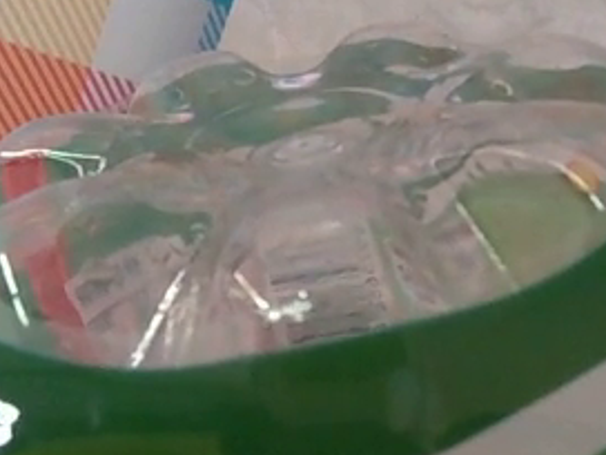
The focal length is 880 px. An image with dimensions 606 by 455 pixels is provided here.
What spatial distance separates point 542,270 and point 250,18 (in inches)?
26.05

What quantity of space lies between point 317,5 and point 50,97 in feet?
0.78

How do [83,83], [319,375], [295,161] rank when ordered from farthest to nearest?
[83,83] > [295,161] > [319,375]

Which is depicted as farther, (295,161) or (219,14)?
(219,14)

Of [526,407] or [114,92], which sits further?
[114,92]

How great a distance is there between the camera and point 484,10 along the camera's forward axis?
0.51 metres

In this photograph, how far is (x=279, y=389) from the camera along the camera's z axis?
0.187 ft

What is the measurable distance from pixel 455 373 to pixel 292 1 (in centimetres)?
62.7

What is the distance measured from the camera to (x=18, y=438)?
0.206ft

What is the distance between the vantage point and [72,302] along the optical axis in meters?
0.07

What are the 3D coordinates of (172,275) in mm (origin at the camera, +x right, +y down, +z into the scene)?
(-10, 4, 67)

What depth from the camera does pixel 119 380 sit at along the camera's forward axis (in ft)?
0.20

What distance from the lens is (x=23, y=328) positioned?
66 mm

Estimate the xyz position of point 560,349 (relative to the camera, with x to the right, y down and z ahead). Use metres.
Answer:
(0.018, 0.008, 0.059)

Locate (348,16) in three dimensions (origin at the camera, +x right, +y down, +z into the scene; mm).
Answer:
(32, -145, 604)

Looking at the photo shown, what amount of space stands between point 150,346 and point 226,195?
0.02 m

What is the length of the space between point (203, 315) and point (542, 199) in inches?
1.06

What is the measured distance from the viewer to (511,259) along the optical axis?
62mm

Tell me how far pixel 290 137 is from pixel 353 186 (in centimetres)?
1.7

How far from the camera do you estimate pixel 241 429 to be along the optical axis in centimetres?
5.7

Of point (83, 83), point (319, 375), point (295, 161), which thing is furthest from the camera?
point (83, 83)

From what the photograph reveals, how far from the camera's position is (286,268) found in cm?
6.4
